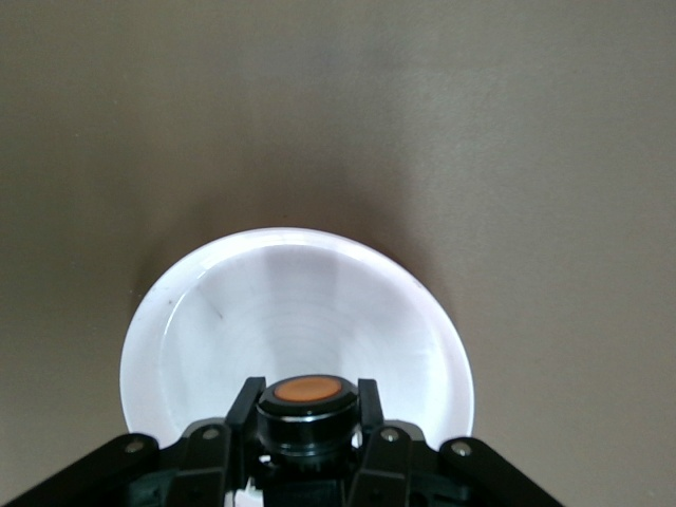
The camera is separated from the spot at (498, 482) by 9.6 cm.
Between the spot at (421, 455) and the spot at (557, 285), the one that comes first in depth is the spot at (421, 455).
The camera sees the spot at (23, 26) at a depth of 20.1 cm.
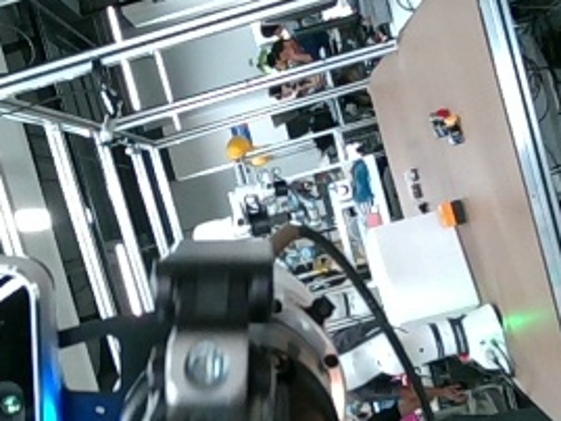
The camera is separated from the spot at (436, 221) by 276.9 cm.
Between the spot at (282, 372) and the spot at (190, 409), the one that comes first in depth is the spot at (190, 409).
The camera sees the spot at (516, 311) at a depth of 219.4 cm.
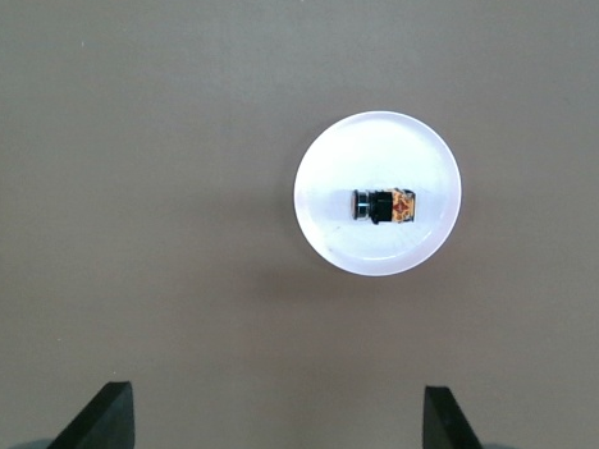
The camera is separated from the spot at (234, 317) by 60.2 cm.
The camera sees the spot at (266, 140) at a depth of 55.4 cm.
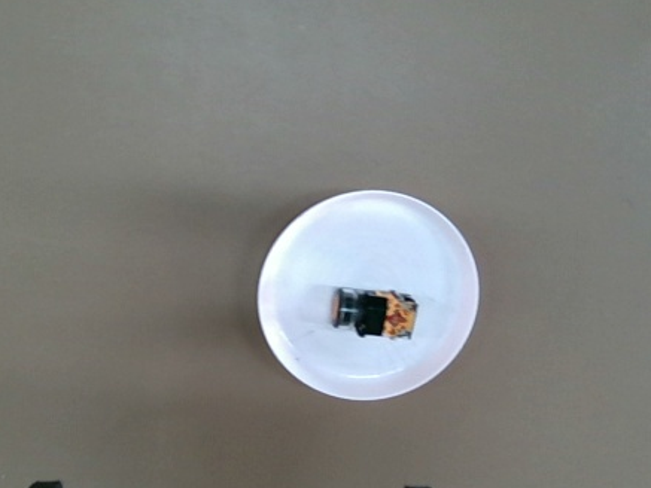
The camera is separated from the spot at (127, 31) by 45.0 cm.
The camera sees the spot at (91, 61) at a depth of 45.2 cm.
